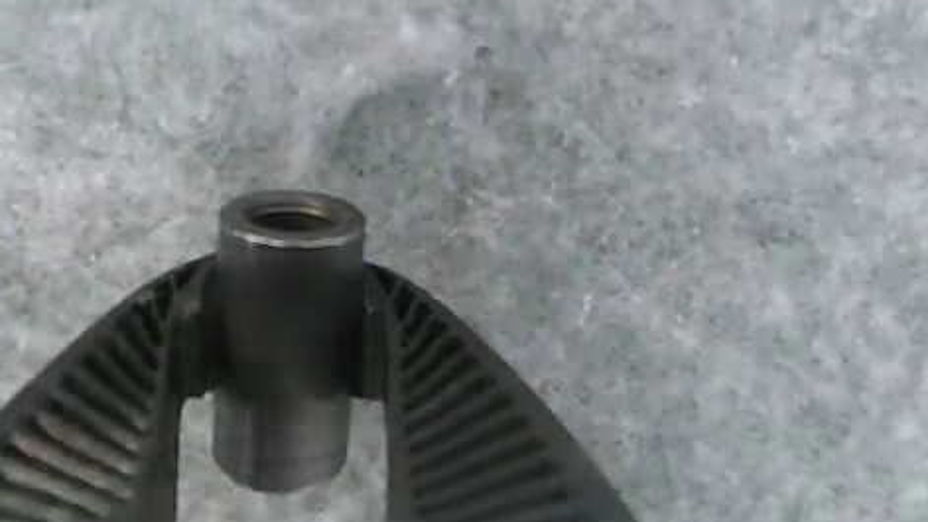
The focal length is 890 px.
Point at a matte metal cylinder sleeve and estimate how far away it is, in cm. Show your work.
Location: (288, 274)
Endpoints: (288, 192), (288, 489)
Size in the image = 489 - 192 = 297 px
Real size ≈ 3.8 cm
Depth = focal length × real size / size in the image = 890 × 3.8 / 297 = 11.4 cm
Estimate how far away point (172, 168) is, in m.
0.13
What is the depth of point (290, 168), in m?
0.13
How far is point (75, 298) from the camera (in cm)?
13.0
